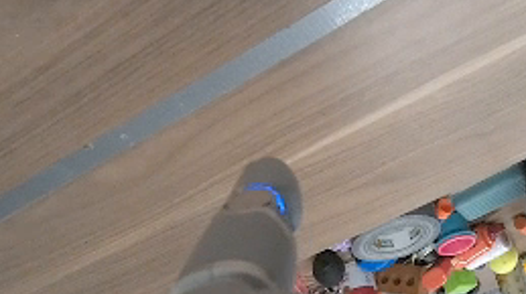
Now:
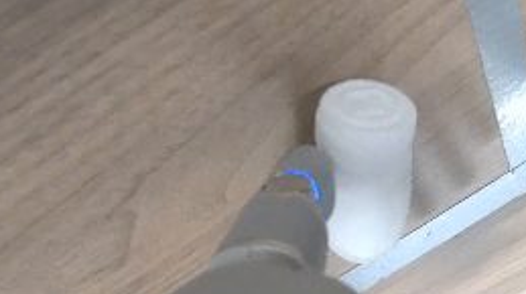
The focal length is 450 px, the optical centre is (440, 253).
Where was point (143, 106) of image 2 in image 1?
out of view
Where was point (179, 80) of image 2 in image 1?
out of view
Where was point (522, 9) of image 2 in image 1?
out of view
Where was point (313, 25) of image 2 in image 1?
out of view
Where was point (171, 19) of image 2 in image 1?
out of view
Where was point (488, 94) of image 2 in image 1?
out of view
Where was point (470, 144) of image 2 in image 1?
out of view
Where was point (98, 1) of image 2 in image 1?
out of view
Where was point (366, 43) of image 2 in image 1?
out of view
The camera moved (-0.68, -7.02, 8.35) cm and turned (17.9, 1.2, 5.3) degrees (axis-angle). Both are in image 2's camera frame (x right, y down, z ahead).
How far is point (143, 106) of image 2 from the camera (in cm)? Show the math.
Same point in image 1: out of view, so can't triangulate
Depth by eye ≈ 13.6 cm
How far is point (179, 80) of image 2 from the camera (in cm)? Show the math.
Same point in image 1: out of view, so can't triangulate
Depth by eye ≈ 13.4 cm
